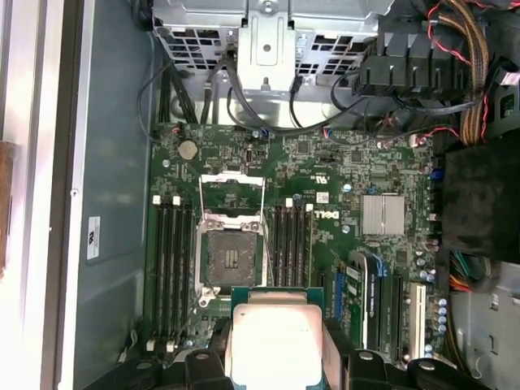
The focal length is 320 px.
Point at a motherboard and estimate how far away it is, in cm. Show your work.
Location: (253, 209)
Edge pixels: (147, 237), (438, 249)
Span in pixels = √((438 − 147)² + (249 − 237)²) = 291 px
Real span ≈ 30.7 cm
Distance from the camera = focal length × real span / span in pixels = 320 × 30.7 / 291 = 33.8 cm
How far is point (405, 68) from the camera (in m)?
0.28
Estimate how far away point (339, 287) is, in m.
0.33
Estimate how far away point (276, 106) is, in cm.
36.2
